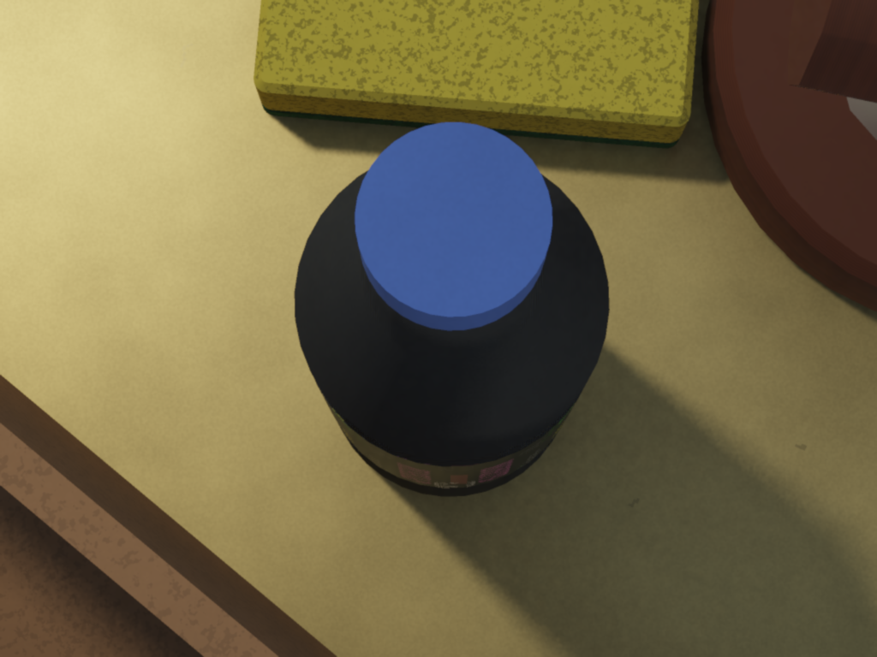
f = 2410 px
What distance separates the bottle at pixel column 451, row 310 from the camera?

The estimated depth of the bottle at pixel column 451, row 310 from the camera is 0.363 metres.

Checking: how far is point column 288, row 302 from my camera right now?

The distance from the camera to point column 288, row 302 is 0.596 metres.

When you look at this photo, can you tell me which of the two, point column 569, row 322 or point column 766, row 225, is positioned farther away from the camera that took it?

Given point column 569, row 322 and point column 766, row 225, the farther one from the lens is point column 766, row 225.

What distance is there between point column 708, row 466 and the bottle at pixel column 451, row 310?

The real-world distance between point column 708, row 466 and the bottle at pixel column 451, row 310 is approximately 0.240 metres.

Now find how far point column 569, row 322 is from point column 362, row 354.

Between point column 362, row 354 and point column 569, row 322, the distance is 0.038 metres.

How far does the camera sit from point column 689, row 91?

The camera is separated from point column 689, row 91 by 0.574 metres.

